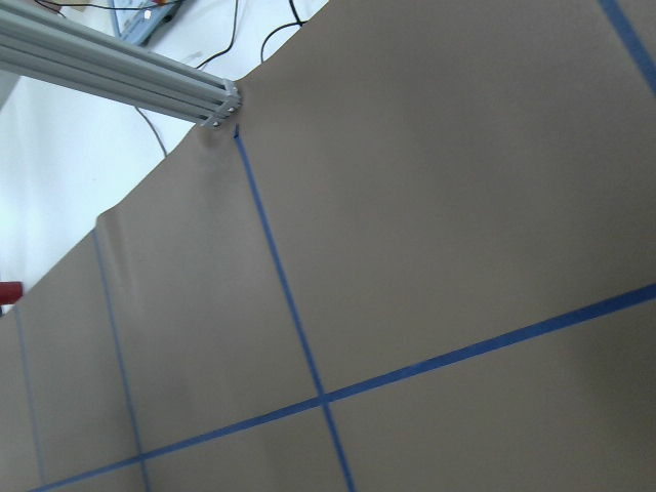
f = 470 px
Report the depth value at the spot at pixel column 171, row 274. roughly 0.694 metres
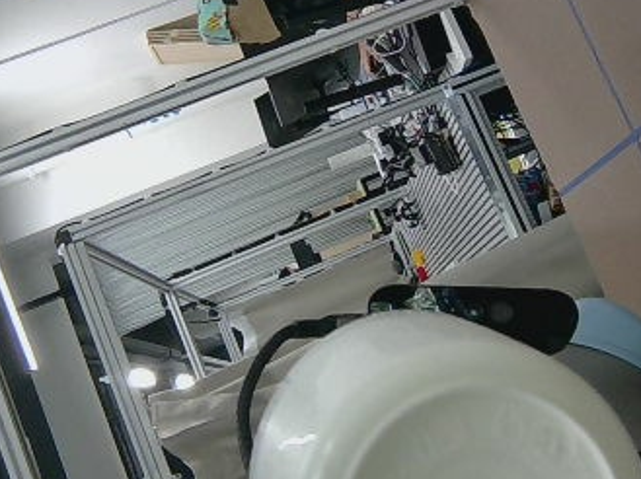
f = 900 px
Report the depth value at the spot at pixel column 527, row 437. roughly 0.297 metres
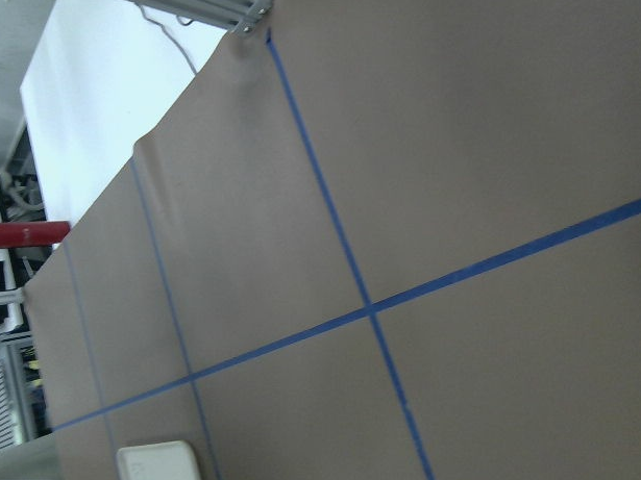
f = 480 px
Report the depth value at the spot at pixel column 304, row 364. roughly 0.580 metres
